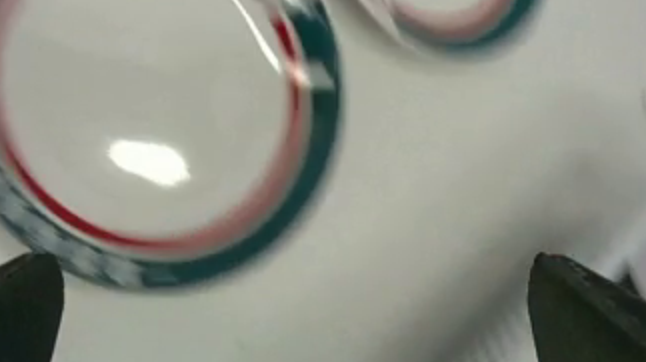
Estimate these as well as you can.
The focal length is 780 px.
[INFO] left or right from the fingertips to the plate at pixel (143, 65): left
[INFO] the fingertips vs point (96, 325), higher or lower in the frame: higher
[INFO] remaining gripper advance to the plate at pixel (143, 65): 19.3 centimeters
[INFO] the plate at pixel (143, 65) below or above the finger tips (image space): above
